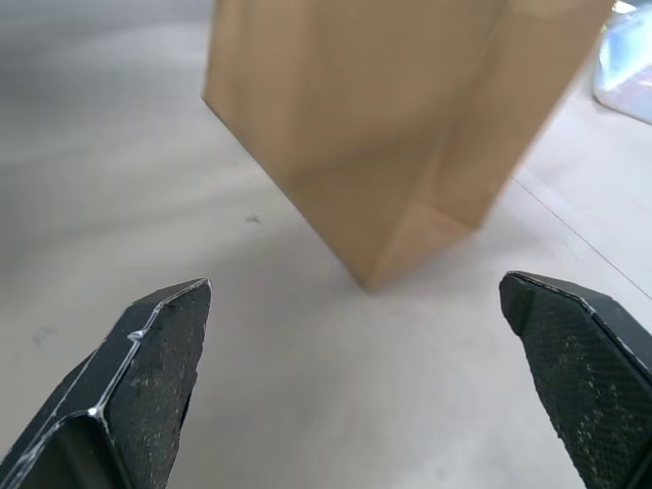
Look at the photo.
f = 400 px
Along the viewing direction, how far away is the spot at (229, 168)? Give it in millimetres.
Roughly 244 mm.

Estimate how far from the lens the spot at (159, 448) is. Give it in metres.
I'd estimate 0.070 m.

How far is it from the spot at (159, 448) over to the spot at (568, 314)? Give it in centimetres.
Roughly 7.9 cm.

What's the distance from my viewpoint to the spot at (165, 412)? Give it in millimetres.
Around 73 mm.

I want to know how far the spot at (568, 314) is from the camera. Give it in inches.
3.0 in from the camera.

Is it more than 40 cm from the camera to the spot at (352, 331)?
nope

